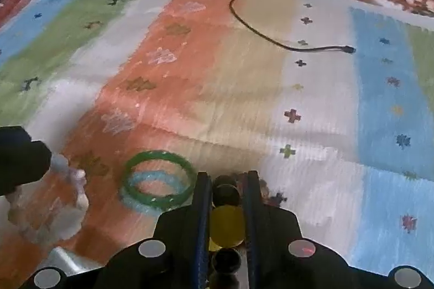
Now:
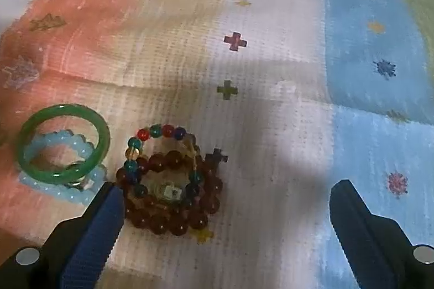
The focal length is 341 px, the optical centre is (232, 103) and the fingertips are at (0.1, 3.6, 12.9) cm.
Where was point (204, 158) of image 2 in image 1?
[269, 199]
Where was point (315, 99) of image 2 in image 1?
[351, 161]
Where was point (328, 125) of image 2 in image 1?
[360, 180]
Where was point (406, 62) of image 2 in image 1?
[419, 136]
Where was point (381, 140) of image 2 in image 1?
[398, 192]
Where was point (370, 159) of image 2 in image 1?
[389, 205]
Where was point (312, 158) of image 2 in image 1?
[348, 203]
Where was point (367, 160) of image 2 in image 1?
[387, 206]
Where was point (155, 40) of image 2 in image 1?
[232, 110]
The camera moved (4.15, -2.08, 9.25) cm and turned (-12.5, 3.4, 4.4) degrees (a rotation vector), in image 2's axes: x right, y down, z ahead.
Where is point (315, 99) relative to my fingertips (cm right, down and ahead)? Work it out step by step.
Match in image 1: (351, 161)
Lens distortion: too large to triangulate
Depth by eye ≈ 26.1 cm
Right of the camera = (x − centre x) × depth ÷ focal length = (315 − 232) × 26.1 ÷ 341 = 6.4 cm
Down from the camera = (y − centre y) × depth ÷ focal length = (99 − 103) × 26.1 ÷ 341 = -0.3 cm
Offset = (right, down, depth) − fingertips = (6.4, -0.3, 26.1) − (0.1, 3.6, 12.9) = (6.3, -3.9, 13.2) cm
Would closing now pinch that exact spot? no
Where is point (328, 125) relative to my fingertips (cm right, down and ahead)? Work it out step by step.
Match in image 1: (360, 180)
Lens distortion: too large to triangulate
Depth by eye ≈ 24.9 cm
Right of the camera ≈ 7.2 cm
Down from the camera ≈ 1.7 cm
Offset = (right, down, depth) − fingertips = (7.2, 1.7, 24.9) − (0.1, 3.6, 12.9) = (7.1, -1.9, 12.0) cm
Would closing now pinch that exact spot? no
